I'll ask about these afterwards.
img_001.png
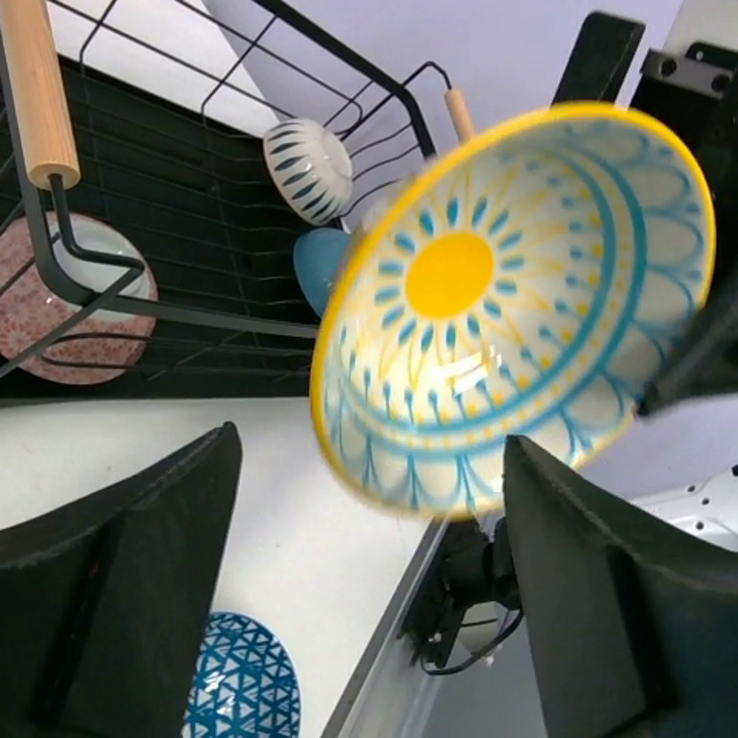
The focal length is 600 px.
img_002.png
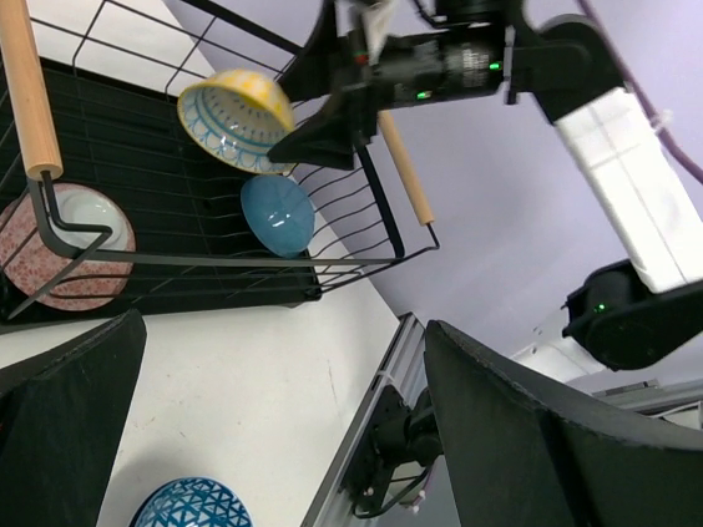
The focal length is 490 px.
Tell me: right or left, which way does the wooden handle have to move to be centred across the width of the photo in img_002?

Right.

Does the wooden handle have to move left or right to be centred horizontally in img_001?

Right.

